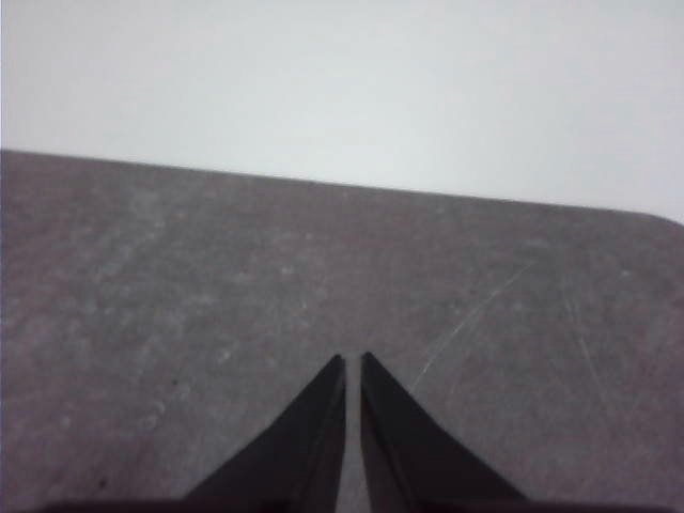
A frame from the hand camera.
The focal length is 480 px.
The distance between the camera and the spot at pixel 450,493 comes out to 6.7 cm.
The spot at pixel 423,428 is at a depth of 8.5 cm.
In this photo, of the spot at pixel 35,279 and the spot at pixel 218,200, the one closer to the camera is the spot at pixel 35,279.
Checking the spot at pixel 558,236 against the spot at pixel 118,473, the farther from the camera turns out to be the spot at pixel 558,236.
